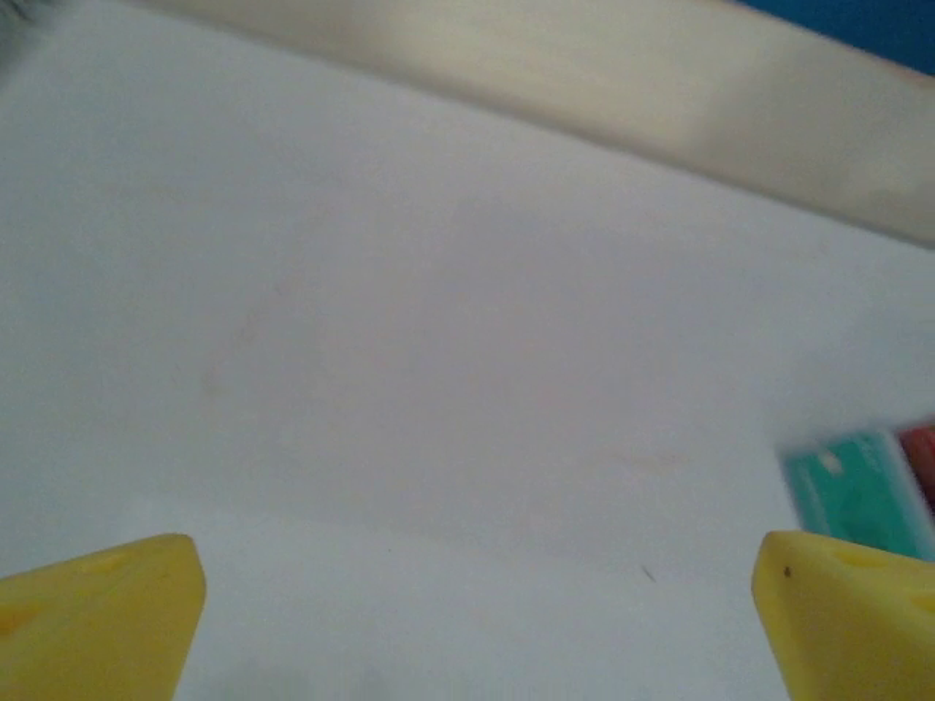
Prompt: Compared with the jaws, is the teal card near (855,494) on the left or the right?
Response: Right.

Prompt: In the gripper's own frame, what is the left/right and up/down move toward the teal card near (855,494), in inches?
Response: 8.9 inches right / 6.0 inches down.

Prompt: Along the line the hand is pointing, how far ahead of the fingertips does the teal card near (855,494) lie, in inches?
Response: 7.9 inches.

